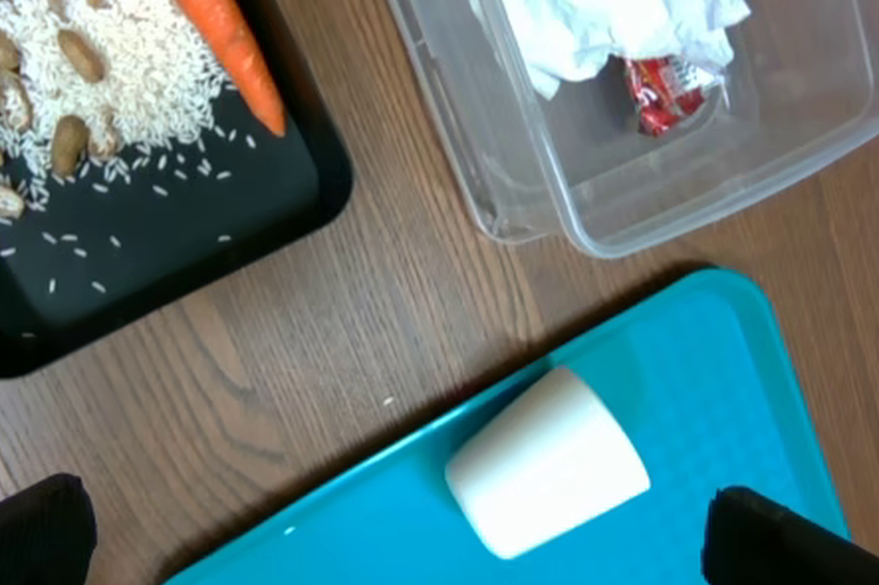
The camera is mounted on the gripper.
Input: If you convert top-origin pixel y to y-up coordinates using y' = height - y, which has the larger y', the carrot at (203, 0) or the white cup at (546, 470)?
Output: the carrot
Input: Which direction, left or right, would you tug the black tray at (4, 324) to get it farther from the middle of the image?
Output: left
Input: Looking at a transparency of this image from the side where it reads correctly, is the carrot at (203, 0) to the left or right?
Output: left
